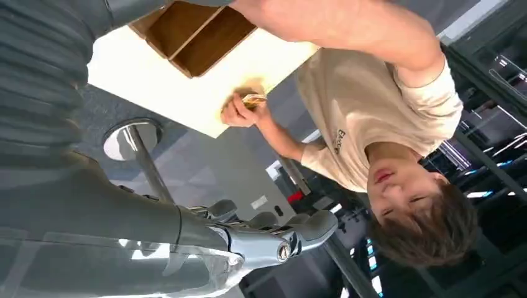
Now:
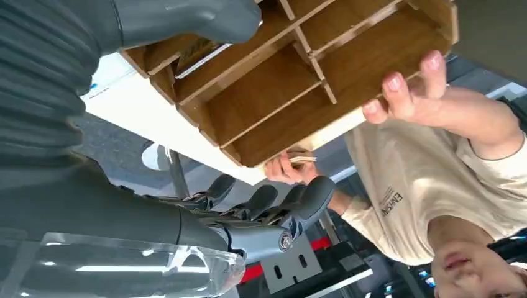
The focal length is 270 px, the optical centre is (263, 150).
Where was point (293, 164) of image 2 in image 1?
[247, 106]
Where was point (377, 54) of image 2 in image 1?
out of view
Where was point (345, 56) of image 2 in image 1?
out of view
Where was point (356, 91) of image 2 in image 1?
out of view
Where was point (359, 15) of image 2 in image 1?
out of view
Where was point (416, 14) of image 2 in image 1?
out of view
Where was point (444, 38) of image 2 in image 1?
out of view
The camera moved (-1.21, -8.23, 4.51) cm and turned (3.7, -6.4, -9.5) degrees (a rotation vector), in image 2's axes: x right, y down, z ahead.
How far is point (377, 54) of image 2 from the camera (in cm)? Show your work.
Match in image 1: out of view, so can't triangulate
Estimated depth: about 22.6 cm
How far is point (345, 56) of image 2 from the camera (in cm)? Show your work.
Match in image 1: out of view, so can't triangulate
Estimated depth: about 23.8 cm
